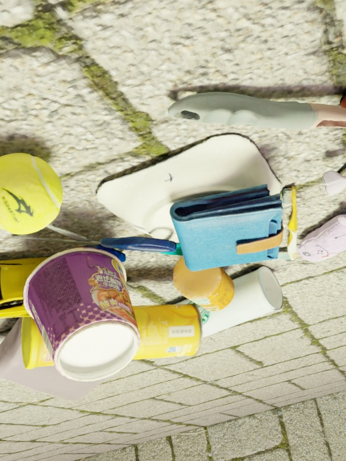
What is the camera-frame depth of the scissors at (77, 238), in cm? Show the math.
Edge pixels: (23, 235), (180, 255)
True size across the view ≈ 16.6 cm
Apparent size = √((180 − 23)² + (255 − 235)²) = 158 px
Focal length ≈ 590 px
Depth = focal length × true size / apparent size = 590 × 16.6 / 158 = 62.0 cm
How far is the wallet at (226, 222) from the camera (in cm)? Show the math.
Edge pixels: (174, 229), (282, 208)
True size across the view ≈ 11.1 cm
Apparent size = √((282 − 174)² + (229 − 208)²) = 110 px
Depth = focal length × true size / apparent size = 590 × 11.1 / 110 = 59.5 cm
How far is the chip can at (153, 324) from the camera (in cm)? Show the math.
Edge pixels: (21, 342), (201, 327)
True size across the view ≈ 22.2 cm
Apparent size = √((201 − 21)² + (342 − 327)²) = 181 px
Depth = focal length × true size / apparent size = 590 × 22.2 / 181 = 72.4 cm
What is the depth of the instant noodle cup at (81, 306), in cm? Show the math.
Edge pixels: (81, 247), (81, 381)
True size across the view ≈ 13.6 cm
Apparent size = 381 − 247 = 134 px
Depth = focal length × true size / apparent size = 590 × 13.6 / 134 = 59.9 cm
